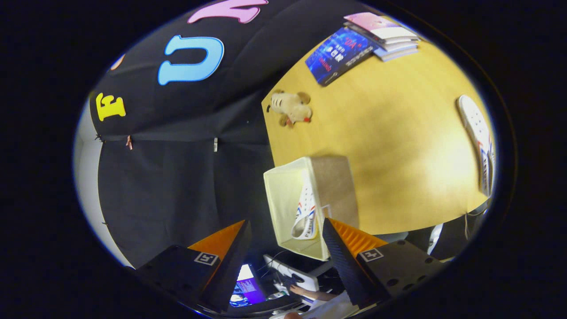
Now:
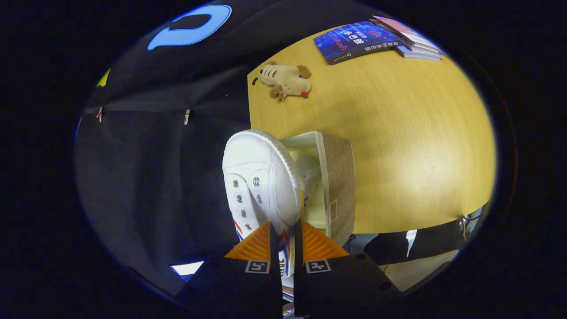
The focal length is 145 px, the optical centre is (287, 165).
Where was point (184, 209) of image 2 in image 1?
[220, 224]
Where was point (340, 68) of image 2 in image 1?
[331, 89]
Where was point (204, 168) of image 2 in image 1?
[237, 188]
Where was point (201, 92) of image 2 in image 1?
[224, 121]
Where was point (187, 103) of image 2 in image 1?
[214, 132]
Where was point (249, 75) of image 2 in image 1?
[262, 102]
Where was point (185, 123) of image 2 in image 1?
[215, 150]
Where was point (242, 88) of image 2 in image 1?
[260, 115]
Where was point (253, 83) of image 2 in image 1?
[267, 110]
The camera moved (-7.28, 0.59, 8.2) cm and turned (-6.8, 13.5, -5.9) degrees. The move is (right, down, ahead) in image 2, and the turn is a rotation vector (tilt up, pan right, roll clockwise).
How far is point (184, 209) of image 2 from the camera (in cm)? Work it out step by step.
In image 1: (220, 224)
Lens distortion: too large to triangulate
Depth by eye ~ 63.7 cm
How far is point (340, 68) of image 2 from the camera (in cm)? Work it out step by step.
In image 1: (331, 89)
Lens distortion: too large to triangulate
Depth by eye ~ 31.6 cm
